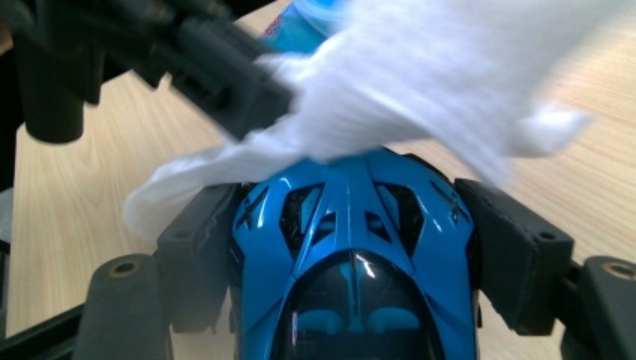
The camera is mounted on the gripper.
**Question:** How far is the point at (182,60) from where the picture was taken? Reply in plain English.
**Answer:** The depth is 3.7 inches.

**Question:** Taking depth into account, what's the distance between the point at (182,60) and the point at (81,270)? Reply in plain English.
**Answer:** Around 8.4 inches.

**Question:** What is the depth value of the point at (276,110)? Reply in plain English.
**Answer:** It's 3.7 inches away.

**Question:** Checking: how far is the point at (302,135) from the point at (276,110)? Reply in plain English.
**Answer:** It's about 0.5 inches.

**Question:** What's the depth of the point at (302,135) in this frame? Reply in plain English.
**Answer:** It's roughly 3.4 inches from the lens.

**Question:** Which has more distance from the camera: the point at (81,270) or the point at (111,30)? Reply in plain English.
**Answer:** The point at (81,270) is further away.

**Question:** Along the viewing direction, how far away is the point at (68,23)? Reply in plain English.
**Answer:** The point at (68,23) sits about 3.2 inches away.

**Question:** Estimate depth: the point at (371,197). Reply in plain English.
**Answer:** It's roughly 3.0 inches from the lens.

